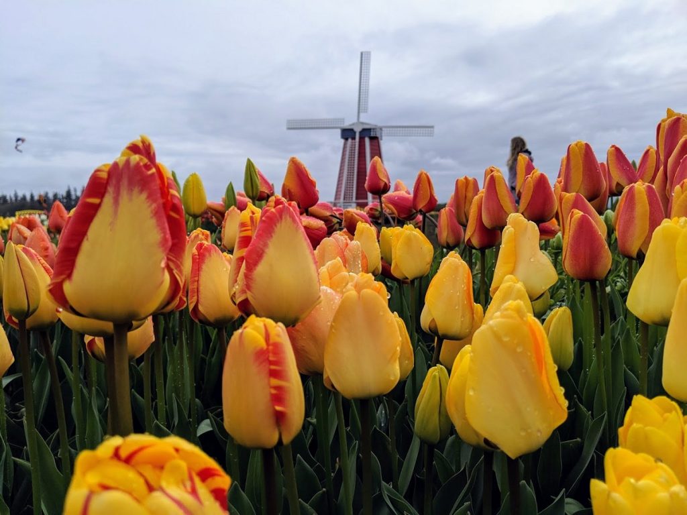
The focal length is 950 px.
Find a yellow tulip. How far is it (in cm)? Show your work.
Position in the image: (513, 383)
Edge pixels: (506, 305), (520, 454)
Span in pixels = √((520 − 506)² + (454 − 305)²) = 150 px
True span ≈ 6.9 cm
Depth = focal length × true span / span in pixels = 950 × 6.9 / 150 = 43.7 cm
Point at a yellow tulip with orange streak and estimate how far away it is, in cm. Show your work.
Position in the image: (261, 385)
Edge pixels: (257, 316), (266, 447)
Span in pixels = √((266 − 257)² + (447 − 316)²) = 131 px
True span ≈ 5.9 cm
Depth = focal length × true span / span in pixels = 950 × 5.9 / 131 = 42.8 cm
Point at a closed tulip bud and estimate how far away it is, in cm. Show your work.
Position in the image: (116, 247)
Edge pixels: (99, 318), (147, 161)
Span in pixels = √((147 − 99)² + (318 − 161)²) = 164 px
True span ≈ 7.2 cm
Depth = focal length × true span / span in pixels = 950 × 7.2 / 164 = 41.7 cm
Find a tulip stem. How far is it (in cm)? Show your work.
Position in the image: (58, 403)
Edge pixels: (44, 330), (68, 477)
Span in pixels = √((68 − 44)² + (477 − 330)²) = 149 px
True span ≈ 10.0 cm
Depth = focal length × true span / span in pixels = 950 × 10.0 / 149 = 63.8 cm
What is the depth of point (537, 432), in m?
0.437
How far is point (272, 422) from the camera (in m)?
0.427
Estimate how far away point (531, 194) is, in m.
0.965
